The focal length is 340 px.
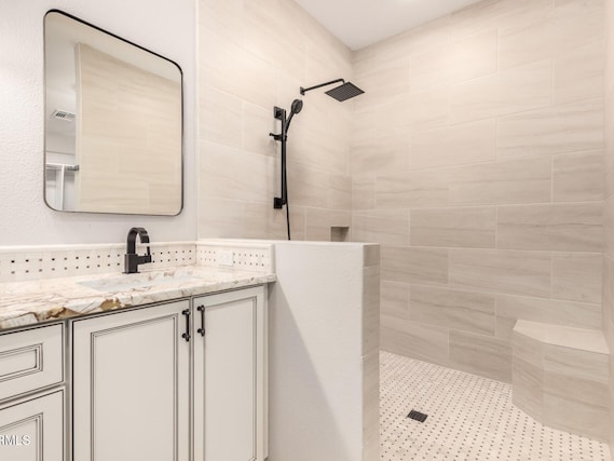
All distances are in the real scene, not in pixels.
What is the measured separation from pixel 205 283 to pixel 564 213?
7.19 ft

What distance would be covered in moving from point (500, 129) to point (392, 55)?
110 centimetres

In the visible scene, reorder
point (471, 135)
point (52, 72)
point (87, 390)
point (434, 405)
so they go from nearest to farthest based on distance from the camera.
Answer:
1. point (87, 390)
2. point (52, 72)
3. point (434, 405)
4. point (471, 135)

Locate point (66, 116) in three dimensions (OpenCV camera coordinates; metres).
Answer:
(-0.99, -0.47, 1.37)

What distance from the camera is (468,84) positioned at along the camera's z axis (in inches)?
98.4

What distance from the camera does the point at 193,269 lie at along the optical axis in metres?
1.68

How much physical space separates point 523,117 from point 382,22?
1290 mm

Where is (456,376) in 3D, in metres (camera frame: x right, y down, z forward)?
(1.06, 1.03, 2.44)

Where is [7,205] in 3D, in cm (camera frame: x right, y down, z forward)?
(-110, -9, 122)

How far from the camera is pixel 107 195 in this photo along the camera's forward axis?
1.50m

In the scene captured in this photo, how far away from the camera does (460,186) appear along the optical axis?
253cm

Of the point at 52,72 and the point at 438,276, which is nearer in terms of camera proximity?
the point at 52,72

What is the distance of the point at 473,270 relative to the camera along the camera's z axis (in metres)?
2.46

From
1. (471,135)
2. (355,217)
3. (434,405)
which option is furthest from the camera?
(355,217)

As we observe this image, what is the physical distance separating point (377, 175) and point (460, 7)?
4.41 feet

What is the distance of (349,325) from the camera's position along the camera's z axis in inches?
52.1

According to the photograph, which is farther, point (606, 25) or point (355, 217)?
point (355, 217)

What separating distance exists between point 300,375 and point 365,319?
1.34 feet

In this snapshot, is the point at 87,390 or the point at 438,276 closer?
the point at 87,390

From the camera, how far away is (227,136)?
6.56 ft

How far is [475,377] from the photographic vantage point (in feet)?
7.93

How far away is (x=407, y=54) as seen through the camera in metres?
2.79

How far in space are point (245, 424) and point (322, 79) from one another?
2.48m
